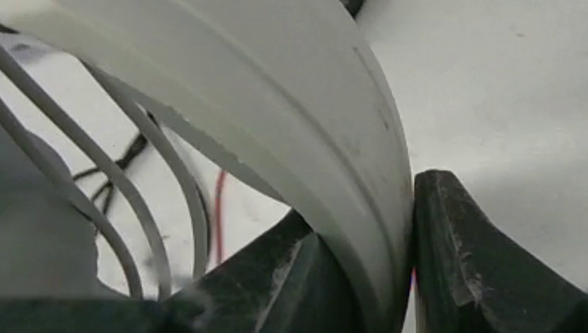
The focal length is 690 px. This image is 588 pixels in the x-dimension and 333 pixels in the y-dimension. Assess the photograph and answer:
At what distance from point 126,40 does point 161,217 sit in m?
0.489

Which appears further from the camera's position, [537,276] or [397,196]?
[397,196]

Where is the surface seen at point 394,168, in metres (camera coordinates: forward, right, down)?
(0.107, 0.016, 0.000)

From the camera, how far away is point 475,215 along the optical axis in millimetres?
108

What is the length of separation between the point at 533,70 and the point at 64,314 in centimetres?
44.9

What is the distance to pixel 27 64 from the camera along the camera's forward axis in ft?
2.081

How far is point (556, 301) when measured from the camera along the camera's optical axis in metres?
0.074

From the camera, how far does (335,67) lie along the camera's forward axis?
0.098 meters

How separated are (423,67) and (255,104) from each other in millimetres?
410

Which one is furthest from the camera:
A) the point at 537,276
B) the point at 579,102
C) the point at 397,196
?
the point at 579,102

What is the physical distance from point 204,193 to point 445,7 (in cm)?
22.7

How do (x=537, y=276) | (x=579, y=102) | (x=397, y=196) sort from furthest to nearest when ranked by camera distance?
(x=579, y=102) → (x=397, y=196) → (x=537, y=276)

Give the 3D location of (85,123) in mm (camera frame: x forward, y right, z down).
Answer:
(599, -168, -37)

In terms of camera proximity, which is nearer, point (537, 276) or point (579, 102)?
point (537, 276)

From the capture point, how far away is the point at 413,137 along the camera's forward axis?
47.6 cm

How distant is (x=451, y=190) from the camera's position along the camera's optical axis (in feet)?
0.402

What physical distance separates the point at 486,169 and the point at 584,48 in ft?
0.339

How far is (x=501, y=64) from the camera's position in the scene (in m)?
0.455

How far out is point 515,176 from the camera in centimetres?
44.2

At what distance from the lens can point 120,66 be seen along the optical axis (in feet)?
0.255

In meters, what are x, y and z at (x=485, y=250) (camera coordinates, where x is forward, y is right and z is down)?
(0.093, 0.026, 0.012)

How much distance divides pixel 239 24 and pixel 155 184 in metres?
0.488

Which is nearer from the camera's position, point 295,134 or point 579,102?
point 295,134
